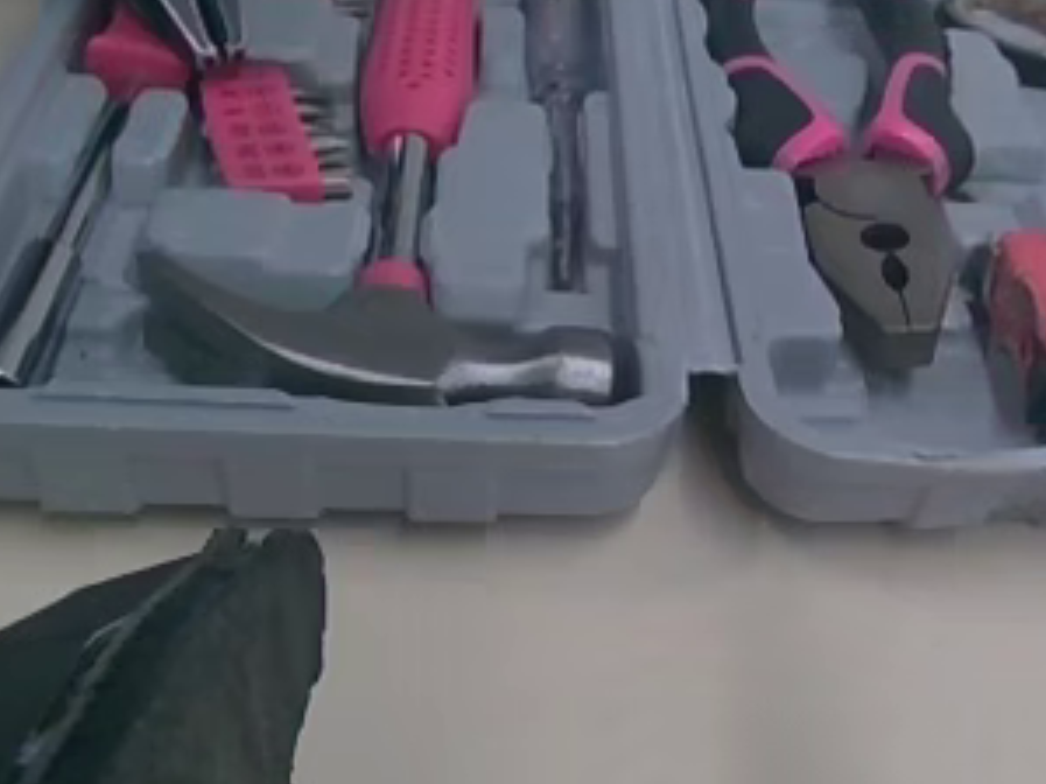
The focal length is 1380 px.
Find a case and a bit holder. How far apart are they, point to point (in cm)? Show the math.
Case: pixel (292, 456), depth: about 19.8 cm
Bit holder: pixel (257, 124), depth: about 25.9 cm
Offset in the image plane: about 6.6 cm
Depth offset = 25.9 - 19.8 = 6.1 cm
Distance = sqrt(offset in the image plane^2 + depth offset^2) = sqrt(6.6^2 + 6.1^2) = 9.0 cm
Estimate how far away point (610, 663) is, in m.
0.200
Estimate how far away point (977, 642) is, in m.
0.212
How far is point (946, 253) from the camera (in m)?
0.254
